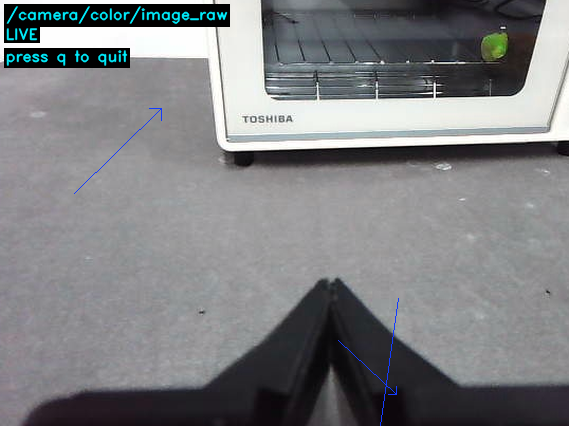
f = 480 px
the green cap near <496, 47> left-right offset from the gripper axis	right: 13.7 cm
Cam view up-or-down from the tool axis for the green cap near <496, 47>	up
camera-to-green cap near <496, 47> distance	40.0 cm
